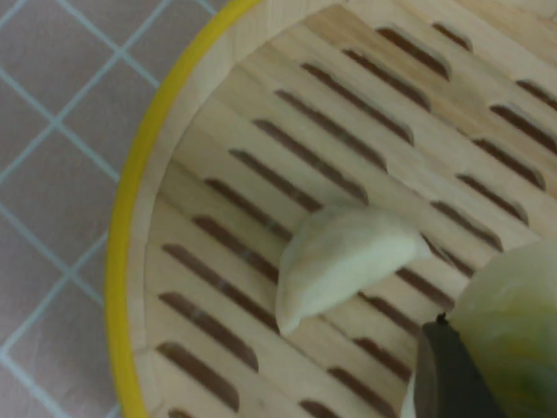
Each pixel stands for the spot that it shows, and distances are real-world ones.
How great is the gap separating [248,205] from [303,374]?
2.42 inches

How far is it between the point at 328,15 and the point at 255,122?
0.162 ft

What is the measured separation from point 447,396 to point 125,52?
206 mm

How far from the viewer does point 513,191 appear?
8.13 inches

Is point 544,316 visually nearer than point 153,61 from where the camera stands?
Yes

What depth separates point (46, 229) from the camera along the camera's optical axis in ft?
0.762

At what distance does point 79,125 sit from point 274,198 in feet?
0.305

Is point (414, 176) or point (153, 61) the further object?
point (153, 61)

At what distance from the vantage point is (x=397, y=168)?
0.680 feet

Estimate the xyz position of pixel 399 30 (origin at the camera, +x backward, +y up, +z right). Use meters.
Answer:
(-0.219, 0.067, 0.045)

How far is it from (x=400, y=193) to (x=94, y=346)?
0.431 feet

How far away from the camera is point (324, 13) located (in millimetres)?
219

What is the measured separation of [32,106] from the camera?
242 millimetres

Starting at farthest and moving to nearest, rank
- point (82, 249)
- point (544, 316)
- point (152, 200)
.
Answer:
point (82, 249) > point (152, 200) > point (544, 316)

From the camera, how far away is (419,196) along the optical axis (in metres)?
0.205

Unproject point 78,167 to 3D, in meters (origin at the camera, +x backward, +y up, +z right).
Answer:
(-0.237, 0.017, -0.082)

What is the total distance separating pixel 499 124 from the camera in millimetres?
212

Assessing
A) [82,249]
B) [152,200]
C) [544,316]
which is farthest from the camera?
[82,249]

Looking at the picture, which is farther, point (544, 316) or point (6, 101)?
point (6, 101)

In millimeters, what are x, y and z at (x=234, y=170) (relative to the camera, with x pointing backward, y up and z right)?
(-208, 14, -16)

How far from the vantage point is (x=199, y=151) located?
208mm

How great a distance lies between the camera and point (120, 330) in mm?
154

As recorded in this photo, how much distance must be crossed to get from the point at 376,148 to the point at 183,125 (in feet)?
0.228
